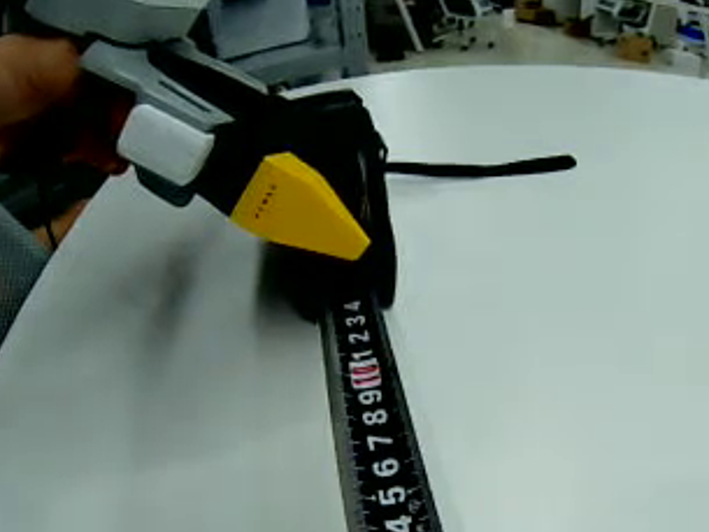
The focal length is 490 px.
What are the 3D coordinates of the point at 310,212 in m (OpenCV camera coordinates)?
(-0.016, -0.020, 0.179)

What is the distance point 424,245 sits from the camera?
25.6cm

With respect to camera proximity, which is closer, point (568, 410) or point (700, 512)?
point (700, 512)

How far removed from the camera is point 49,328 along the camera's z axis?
262mm

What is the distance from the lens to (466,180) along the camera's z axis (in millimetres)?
313

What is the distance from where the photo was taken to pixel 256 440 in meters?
0.17

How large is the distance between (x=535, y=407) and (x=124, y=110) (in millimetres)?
199

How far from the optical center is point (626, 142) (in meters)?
0.35

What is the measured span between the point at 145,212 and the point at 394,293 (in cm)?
24.3

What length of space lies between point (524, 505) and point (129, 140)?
187mm

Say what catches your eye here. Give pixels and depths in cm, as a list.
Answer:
- smooth white table [684,396]: 15.5 cm

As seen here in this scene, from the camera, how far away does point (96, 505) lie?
0.16 meters

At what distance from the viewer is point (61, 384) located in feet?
0.71

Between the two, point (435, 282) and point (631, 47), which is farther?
point (631, 47)

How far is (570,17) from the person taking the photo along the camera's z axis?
4165 millimetres

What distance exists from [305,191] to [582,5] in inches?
199.52

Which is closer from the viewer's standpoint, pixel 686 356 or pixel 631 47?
pixel 686 356

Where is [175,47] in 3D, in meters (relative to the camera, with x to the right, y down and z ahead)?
(-0.094, -0.116, 0.226)
